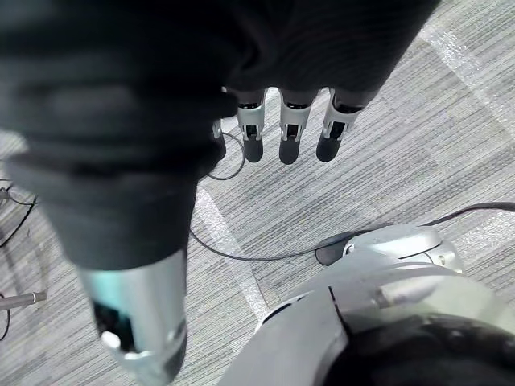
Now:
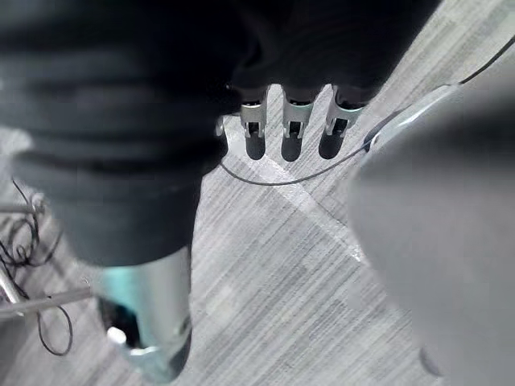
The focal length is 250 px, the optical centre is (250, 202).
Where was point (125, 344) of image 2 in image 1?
on the gripper
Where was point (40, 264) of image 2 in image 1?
out of view
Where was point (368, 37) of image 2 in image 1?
on the gripper
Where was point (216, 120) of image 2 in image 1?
on the gripper
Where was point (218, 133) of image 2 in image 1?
on the gripper
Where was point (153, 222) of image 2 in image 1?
on the gripper
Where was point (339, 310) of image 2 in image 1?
out of view
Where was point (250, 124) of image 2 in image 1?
on the gripper
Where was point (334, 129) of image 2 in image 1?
on the gripper
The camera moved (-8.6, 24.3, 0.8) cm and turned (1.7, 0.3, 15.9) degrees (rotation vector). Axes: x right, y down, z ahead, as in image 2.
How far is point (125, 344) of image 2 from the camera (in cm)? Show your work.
Same point in image 1: it moves with the camera, so can't triangulate
Estimated depth ≈ 8.7 cm
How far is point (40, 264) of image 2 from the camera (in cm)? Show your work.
Same point in image 1: out of view, so can't triangulate
Estimated depth ≈ 105.1 cm
